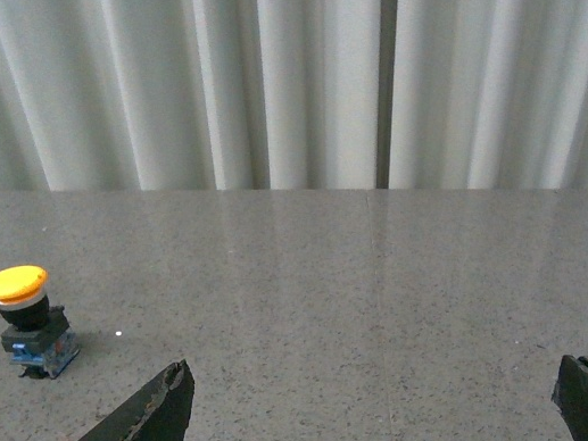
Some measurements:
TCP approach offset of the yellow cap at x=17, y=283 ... 178 mm
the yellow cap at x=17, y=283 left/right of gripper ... left
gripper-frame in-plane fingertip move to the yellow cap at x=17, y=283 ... left by 213 mm, down by 87 mm
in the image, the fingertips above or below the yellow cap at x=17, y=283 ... below
